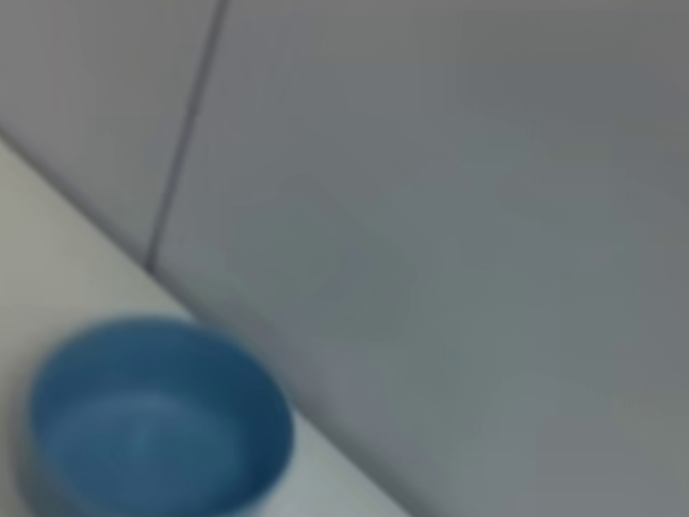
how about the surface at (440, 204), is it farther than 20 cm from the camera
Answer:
Yes.
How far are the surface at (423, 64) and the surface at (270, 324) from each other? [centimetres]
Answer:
About 17.6 cm.
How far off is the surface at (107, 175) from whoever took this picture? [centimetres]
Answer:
About 68.9 cm.
